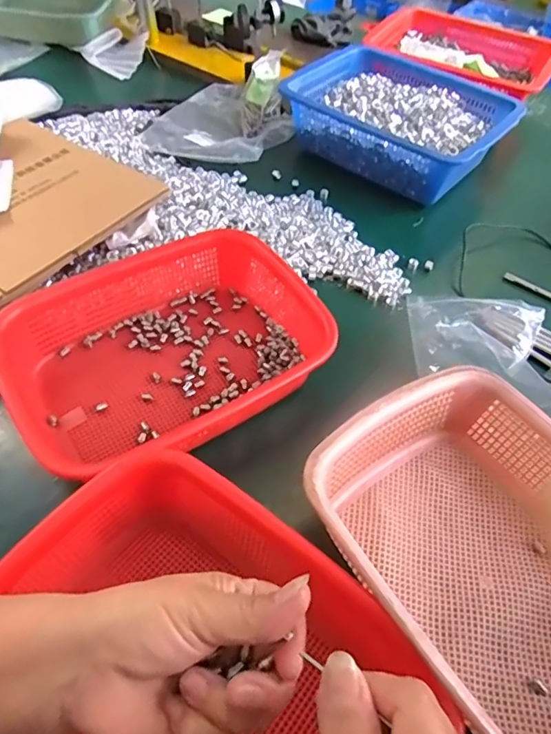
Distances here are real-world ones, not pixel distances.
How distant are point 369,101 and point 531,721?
0.787 metres

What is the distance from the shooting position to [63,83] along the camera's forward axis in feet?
3.119

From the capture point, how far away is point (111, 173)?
65.8 centimetres

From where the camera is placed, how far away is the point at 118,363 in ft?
1.723

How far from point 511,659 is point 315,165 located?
713 millimetres

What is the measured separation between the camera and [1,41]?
39.24 inches

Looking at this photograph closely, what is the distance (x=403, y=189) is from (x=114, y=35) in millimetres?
641

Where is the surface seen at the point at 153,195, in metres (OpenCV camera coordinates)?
(-0.153, -0.215, 0.642)

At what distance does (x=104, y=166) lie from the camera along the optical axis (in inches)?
26.73

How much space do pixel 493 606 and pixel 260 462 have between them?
230 millimetres

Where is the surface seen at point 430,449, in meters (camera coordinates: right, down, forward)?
(0.146, 0.078, 0.482)

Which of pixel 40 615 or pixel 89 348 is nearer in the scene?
pixel 40 615

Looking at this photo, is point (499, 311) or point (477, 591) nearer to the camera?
point (477, 591)

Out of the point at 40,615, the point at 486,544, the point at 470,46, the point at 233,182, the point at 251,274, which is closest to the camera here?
the point at 40,615

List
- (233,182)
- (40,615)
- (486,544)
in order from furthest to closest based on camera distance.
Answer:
1. (233,182)
2. (486,544)
3. (40,615)

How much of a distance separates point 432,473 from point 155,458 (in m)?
0.254

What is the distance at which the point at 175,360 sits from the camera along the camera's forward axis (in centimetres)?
52.7

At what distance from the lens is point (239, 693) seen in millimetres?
226

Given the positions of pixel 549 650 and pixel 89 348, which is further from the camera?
pixel 89 348

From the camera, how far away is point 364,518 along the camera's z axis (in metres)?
0.438

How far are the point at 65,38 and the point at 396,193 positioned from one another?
71.2 centimetres

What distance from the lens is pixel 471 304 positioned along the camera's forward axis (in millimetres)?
563

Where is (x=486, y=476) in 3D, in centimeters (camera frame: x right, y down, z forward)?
(19.7, 10.2, 47.7)
